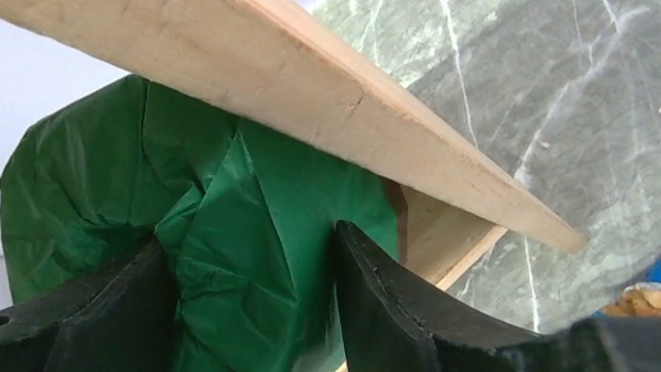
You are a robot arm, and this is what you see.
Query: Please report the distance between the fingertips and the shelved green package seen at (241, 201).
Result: 3.2cm.
